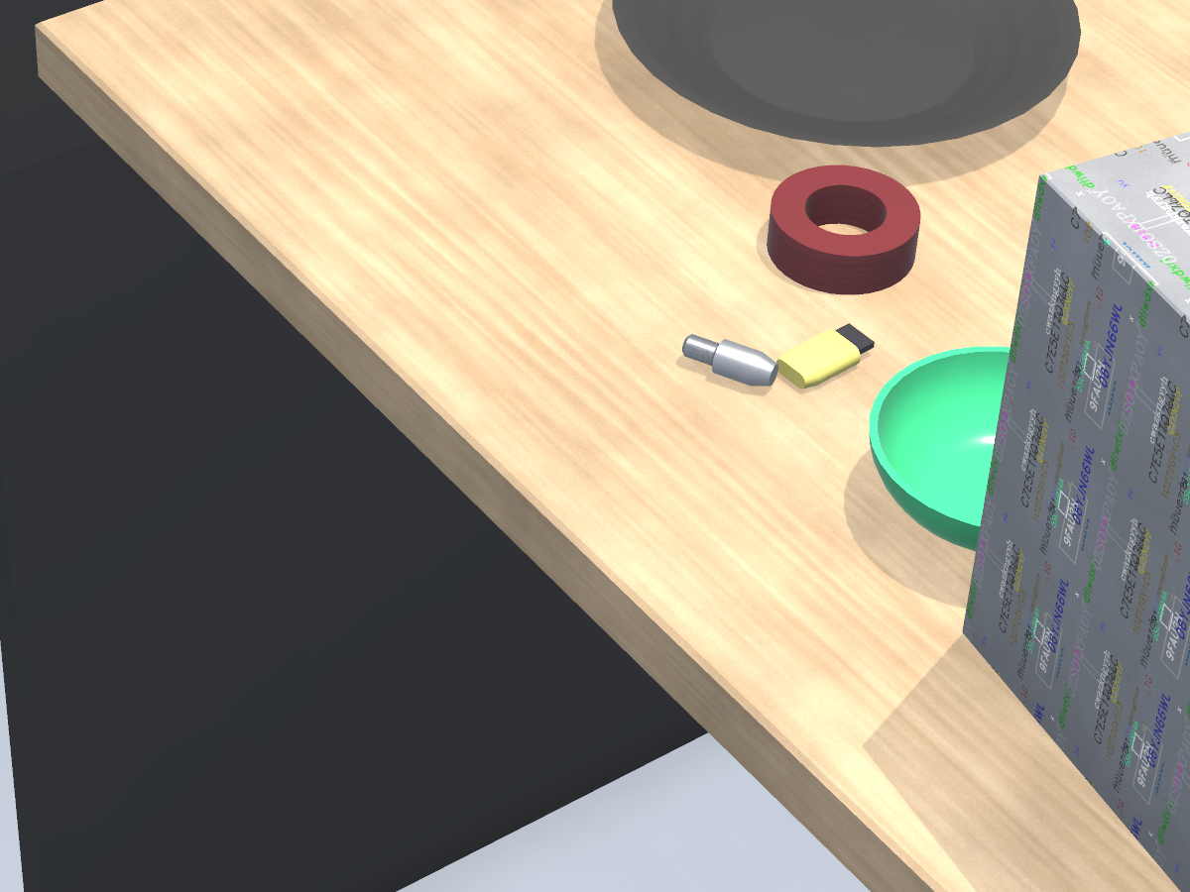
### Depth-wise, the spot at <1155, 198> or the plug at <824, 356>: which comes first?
spot at <1155, 198>

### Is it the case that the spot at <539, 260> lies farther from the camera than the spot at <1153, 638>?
Yes

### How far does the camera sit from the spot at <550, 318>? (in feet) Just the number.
4.2

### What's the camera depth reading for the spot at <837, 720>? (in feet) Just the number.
3.7

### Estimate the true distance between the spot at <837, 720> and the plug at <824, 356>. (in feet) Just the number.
0.6

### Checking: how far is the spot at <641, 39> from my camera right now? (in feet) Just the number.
4.5

